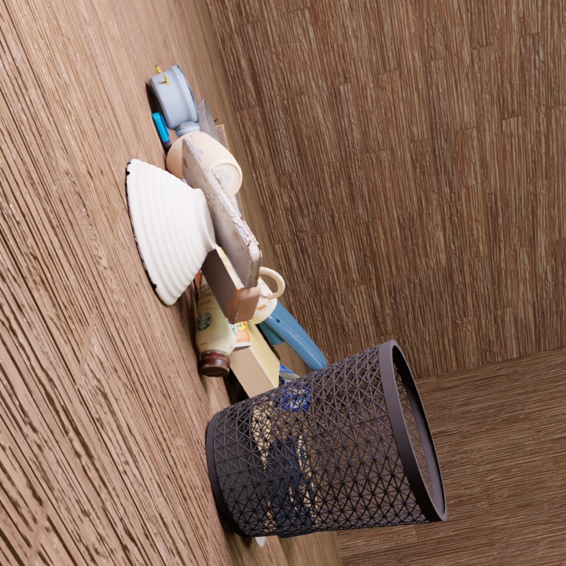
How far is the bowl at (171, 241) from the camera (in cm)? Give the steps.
Edges: (133, 158), (174, 303)
Actual span ≈ 17.8 cm
Apparent span = √((174 - 133)² + (303 - 158)²) = 151 px
Focal length ≈ 720 px
Distance from the camera = focal length · actual span / apparent span = 720 · 17.8 / 151 = 84.9 cm
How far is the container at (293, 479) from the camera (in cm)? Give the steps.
Edges: (284, 437), (299, 535)
Actual span ≈ 19.0 cm
Apparent span = √((299 - 284)² + (535 - 437)²) = 99 px
Distance from the camera = focal length · actual span / apparent span = 720 · 19.0 / 99 = 138.2 cm
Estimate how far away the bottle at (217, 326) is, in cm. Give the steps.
Edges: (204, 274), (204, 376)
Actual span ≈ 13.8 cm
Apparent span = 376 - 274 = 102 px
Distance from the camera = focal length · actual span / apparent span = 720 · 13.8 / 102 = 97.4 cm
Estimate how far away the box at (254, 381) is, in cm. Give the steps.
Edges: (252, 326), (263, 460)
Actual span ≈ 22.9 cm
Apparent span = √((263 - 252)² + (460 - 326)²) = 134 px
Distance from the camera = focal length · actual span / apparent span = 720 · 22.9 / 134 = 123.0 cm
